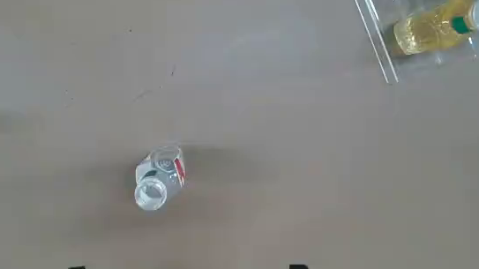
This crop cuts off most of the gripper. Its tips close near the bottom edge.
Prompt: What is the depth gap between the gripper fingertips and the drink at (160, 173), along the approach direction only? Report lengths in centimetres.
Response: 32.0

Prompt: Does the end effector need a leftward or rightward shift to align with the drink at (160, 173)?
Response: left

